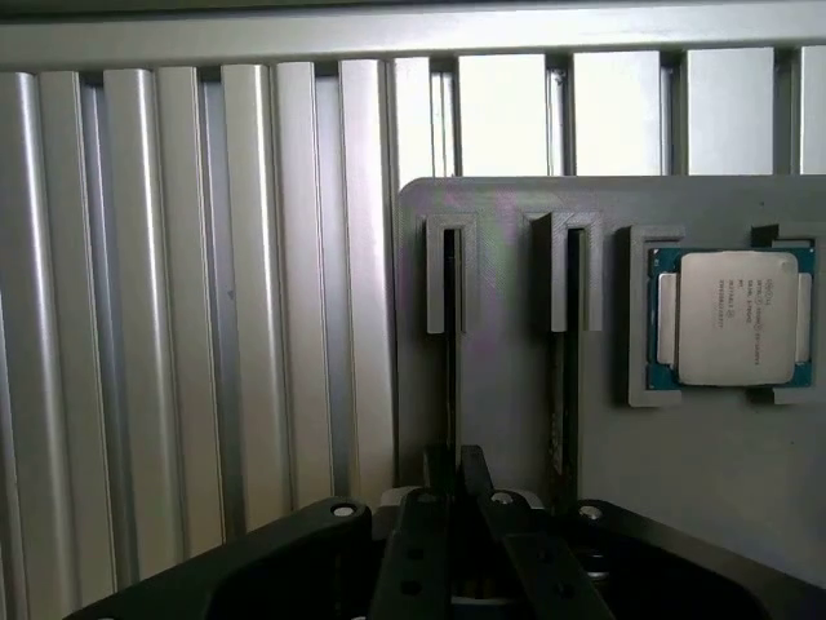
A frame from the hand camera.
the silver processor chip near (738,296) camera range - 15.3 cm
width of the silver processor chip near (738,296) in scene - 3.7 cm
